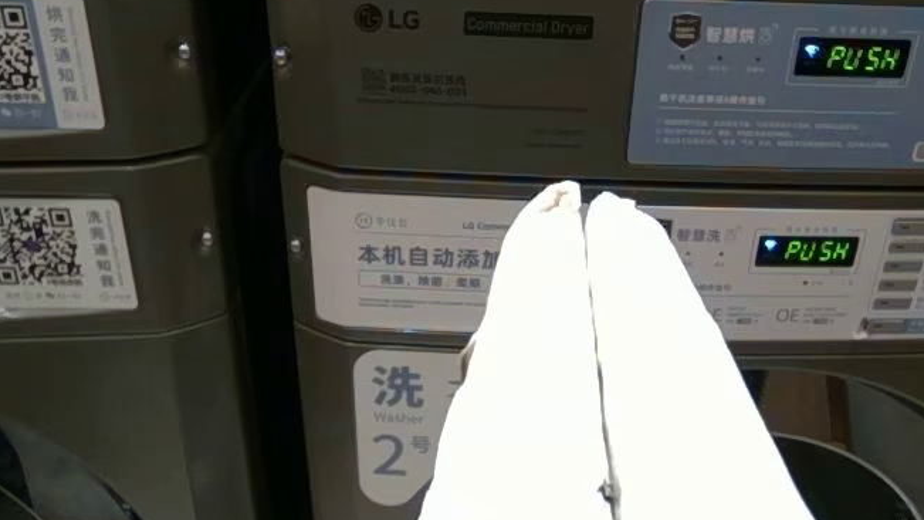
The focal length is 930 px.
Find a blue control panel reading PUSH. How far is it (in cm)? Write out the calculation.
Location: (796, 87)
Endpoints: (859, 168), (864, 6)
Size in pixels = sqrt((864 - 859)**2 + (168 - 6)**2) = 162 px
Actual size ~ 10.2 cm
Distance = focal length * actual size / size in pixels = 930 * 10.2 / 162 = 58.6 cm
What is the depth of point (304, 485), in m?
0.851
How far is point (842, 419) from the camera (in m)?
0.724
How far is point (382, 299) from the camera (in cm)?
65.2
